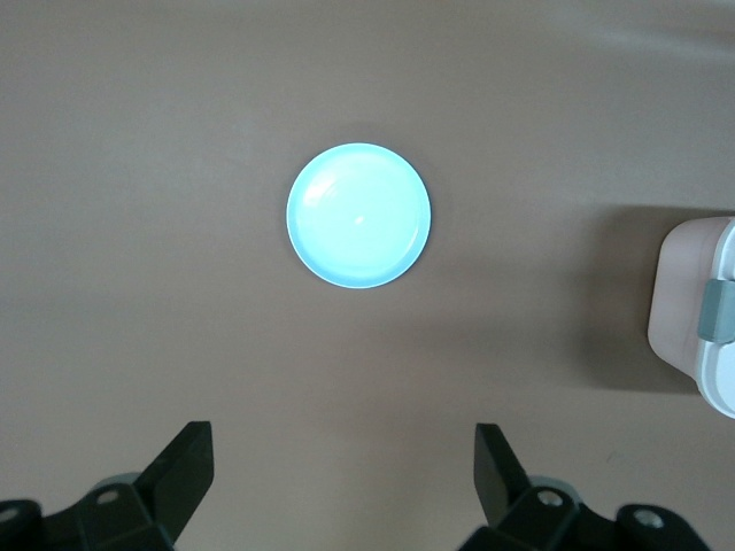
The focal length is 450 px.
the empty light blue plate depth: 587 mm.
the empty light blue plate width (real): 187 mm.
